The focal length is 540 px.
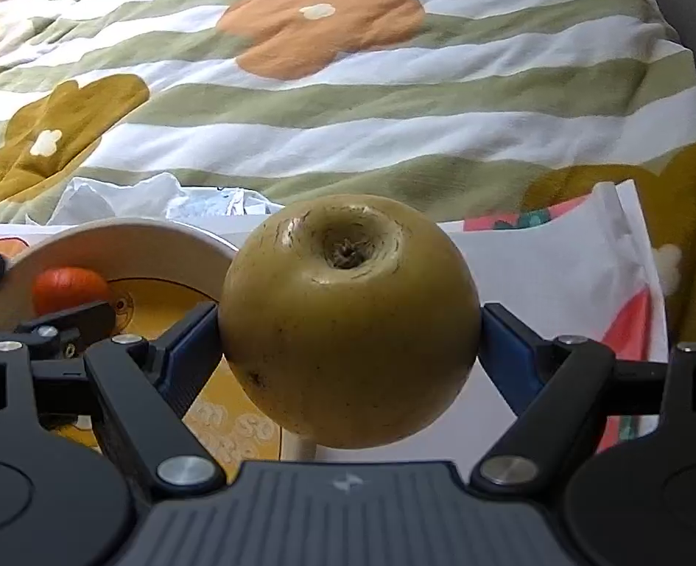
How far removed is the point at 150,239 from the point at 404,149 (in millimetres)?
340

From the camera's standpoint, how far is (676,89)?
18.91 inches

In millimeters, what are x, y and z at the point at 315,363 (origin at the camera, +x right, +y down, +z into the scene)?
(-7, 17, 114)

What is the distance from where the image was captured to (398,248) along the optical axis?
119 millimetres

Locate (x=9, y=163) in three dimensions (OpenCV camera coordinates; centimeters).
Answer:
(-47.4, -14.7, 65.1)

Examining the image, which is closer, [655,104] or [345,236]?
[345,236]

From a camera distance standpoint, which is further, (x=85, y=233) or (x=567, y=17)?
(x=567, y=17)

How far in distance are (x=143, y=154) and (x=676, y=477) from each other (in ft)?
2.013

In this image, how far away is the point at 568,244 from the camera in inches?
9.27

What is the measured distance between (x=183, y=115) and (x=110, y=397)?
0.598 meters

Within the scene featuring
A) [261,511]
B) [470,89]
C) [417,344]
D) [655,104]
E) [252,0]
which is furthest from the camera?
[252,0]

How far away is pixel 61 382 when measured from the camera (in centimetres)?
8.5

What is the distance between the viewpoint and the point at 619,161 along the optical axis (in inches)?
18.84

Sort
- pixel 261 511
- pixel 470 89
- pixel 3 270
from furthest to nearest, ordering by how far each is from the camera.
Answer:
pixel 470 89
pixel 3 270
pixel 261 511

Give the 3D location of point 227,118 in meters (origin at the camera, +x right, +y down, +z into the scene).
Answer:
(-0.140, -0.187, 0.603)

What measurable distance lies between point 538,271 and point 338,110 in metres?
0.406

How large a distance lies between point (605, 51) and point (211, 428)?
566 mm

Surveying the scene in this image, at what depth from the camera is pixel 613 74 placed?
523 mm

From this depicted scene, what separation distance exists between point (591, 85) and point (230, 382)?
0.501 m

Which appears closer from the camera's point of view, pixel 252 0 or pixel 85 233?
pixel 85 233

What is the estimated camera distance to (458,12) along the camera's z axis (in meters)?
0.652

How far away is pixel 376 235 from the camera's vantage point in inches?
4.86

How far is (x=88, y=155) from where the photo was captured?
597 millimetres
